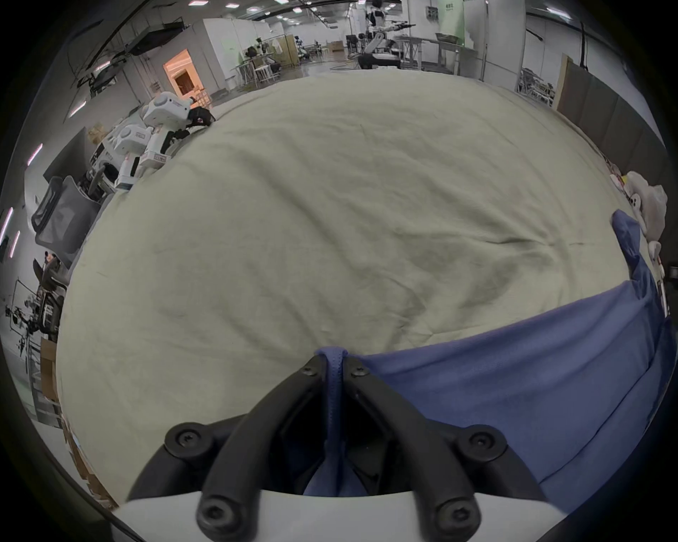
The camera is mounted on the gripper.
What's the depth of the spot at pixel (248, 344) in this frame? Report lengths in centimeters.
Its depth is about 10.3 centimeters.
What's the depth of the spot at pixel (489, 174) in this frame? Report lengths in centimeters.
Its depth is about 14.0 centimeters.
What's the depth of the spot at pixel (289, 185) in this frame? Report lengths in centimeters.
Its depth is about 15.9 centimeters.
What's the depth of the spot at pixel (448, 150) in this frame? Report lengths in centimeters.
Its depth is about 16.1 centimeters.
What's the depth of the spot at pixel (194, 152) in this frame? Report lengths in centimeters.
Its depth is about 27.6 centimeters.
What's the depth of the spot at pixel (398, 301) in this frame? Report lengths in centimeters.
Its depth is about 10.4 centimeters.
